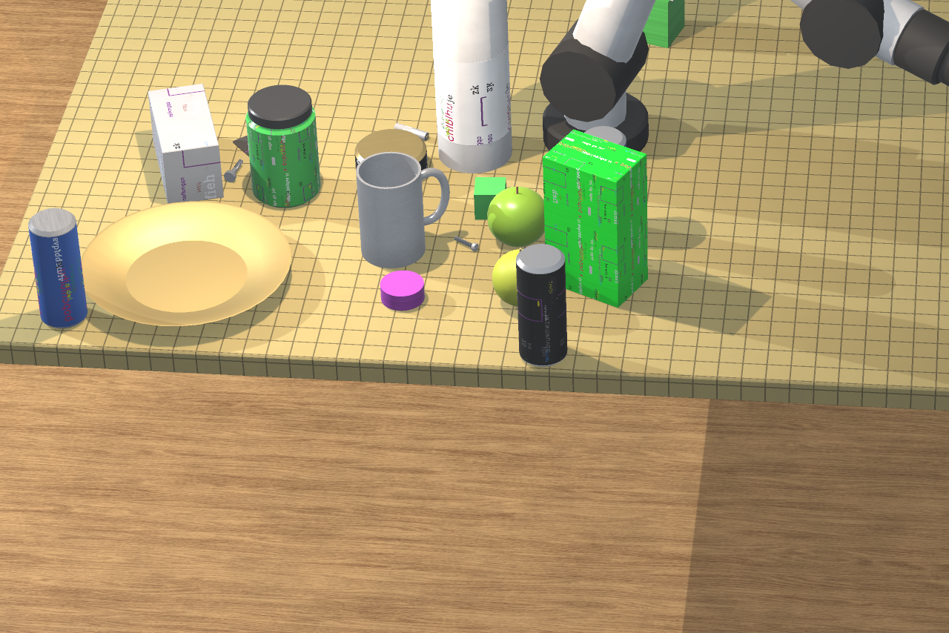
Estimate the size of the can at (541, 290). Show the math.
Physical size ≈ 14.0 cm
Opposite edges: (540, 244), (543, 366)
Apparent size = √((543 - 540)² + (366 - 244)²) = 122 px
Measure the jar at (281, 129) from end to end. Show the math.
Physical size ≈ 14.2 cm
Opposite edges: (278, 85), (287, 206)
Apparent size = √((287 - 278)² + (206 - 85)²) = 121 px
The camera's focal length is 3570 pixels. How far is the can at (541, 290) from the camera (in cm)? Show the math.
Distance from the camera = focal length × physical size / apparent size = 3570 × 14.0 / 122 = 409.7 cm
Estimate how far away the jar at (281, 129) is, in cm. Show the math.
Distance from the camera = focal length × physical size / apparent size = 3570 × 14.2 / 121 = 419.0 cm
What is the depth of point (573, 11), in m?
4.500
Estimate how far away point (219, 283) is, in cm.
405.6
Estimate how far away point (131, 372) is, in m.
4.925
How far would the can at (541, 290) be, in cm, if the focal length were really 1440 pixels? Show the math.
Distance from the camera = focal length × physical size / apparent size = 1440 × 14.0 / 122 = 165.2 cm
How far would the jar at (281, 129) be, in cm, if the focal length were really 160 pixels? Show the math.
Distance from the camera = focal length × physical size / apparent size = 160 × 14.2 / 121 = 18.8 cm
